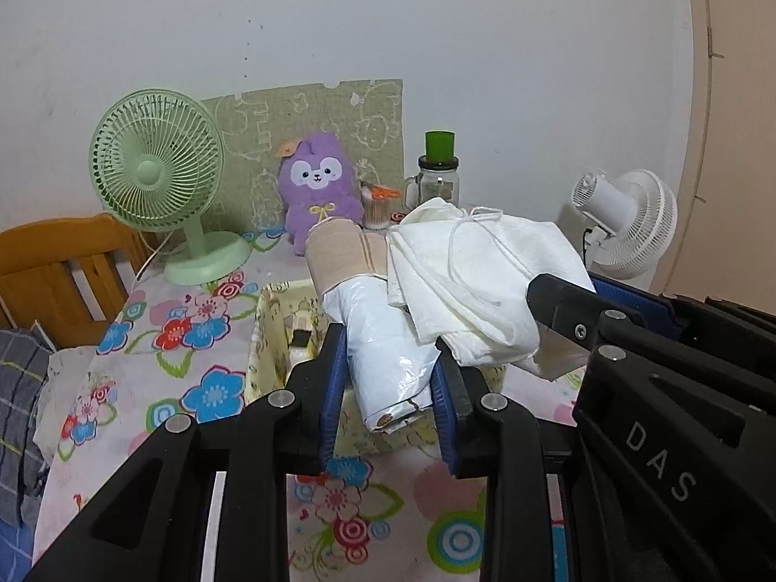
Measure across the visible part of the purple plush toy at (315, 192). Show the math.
True span ≈ 12.7 cm
Edges: (284, 200), (353, 183)
Span in the image = √((353 - 284)² + (200 - 183)²) = 71 px
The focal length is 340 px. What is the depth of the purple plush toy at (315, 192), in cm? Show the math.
Distance from the camera = focal length · true span / span in the image = 340 · 12.7 / 71 = 60.8 cm
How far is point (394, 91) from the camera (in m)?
0.63
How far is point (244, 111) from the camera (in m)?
0.58
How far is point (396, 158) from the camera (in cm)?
69.6
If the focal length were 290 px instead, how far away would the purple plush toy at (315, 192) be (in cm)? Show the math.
Distance from the camera = focal length · true span / span in the image = 290 · 12.7 / 71 = 51.9 cm
